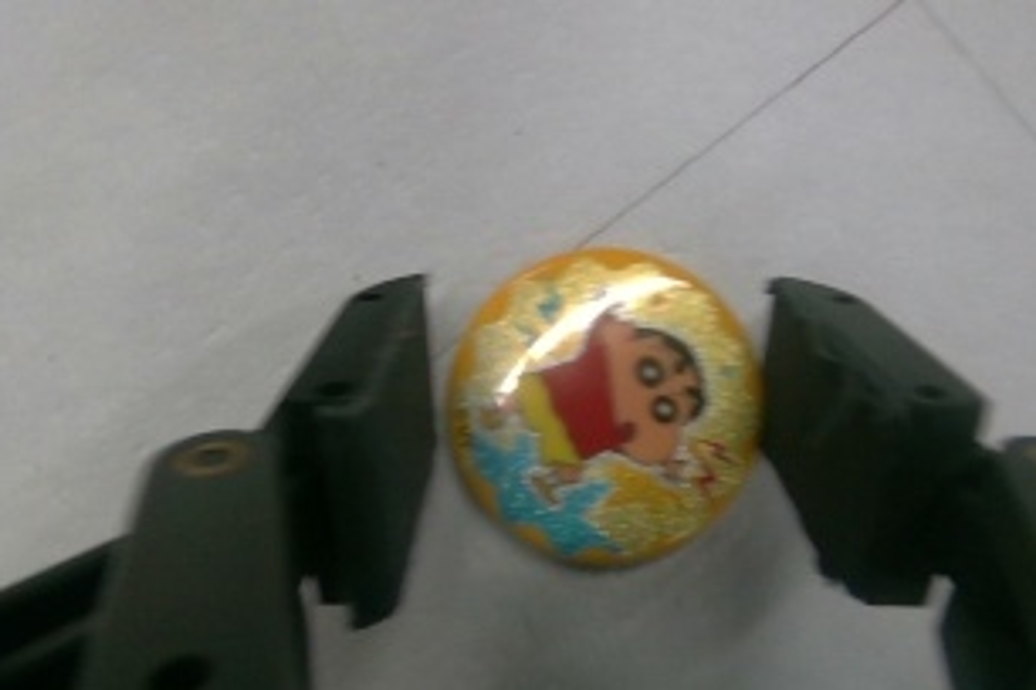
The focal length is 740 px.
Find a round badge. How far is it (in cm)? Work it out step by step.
Pixel: (604, 390)
Edge pixels: (604, 251), (604, 566)
Size in the image = 566 - 251 = 315 px
Actual size: about 4.4 cm
Distance from the camera = focal length * actual size / size in the image = 740 * 4.4 / 315 = 10.3 cm
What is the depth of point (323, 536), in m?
0.08
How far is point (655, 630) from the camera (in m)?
0.10
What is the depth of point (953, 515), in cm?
7.7
